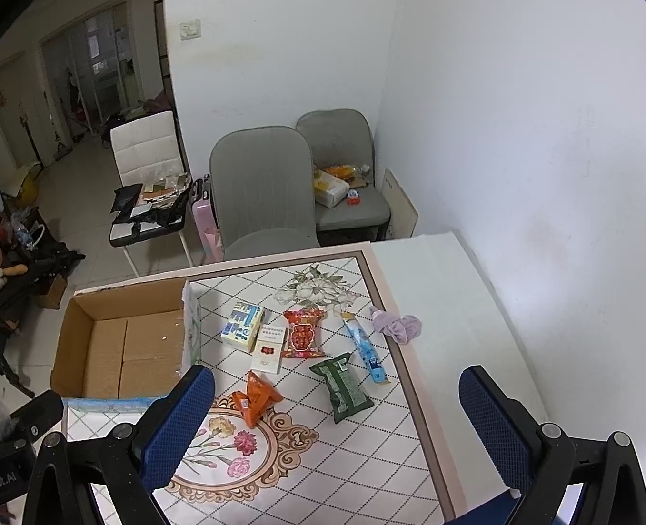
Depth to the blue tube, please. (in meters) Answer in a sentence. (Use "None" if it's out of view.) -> The estimated depth of the blue tube from the camera is 0.559 metres.
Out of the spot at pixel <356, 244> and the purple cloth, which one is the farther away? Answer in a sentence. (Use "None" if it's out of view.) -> As for the spot at pixel <356, 244> and the purple cloth, the farther away is the spot at pixel <356, 244>.
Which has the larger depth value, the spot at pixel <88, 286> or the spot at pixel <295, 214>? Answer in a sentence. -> Out of the spot at pixel <88, 286> and the spot at pixel <295, 214>, the one further from the camera is the spot at pixel <88, 286>.
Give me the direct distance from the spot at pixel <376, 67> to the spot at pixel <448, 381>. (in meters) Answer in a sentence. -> The spot at pixel <376, 67> and the spot at pixel <448, 381> are 1.305 metres apart.
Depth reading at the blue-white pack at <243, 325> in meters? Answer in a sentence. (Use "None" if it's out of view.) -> Measured from the camera, the blue-white pack at <243, 325> is 0.560 metres away.
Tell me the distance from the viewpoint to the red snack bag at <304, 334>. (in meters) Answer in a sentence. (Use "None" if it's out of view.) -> The camera is separated from the red snack bag at <304, 334> by 0.572 metres.
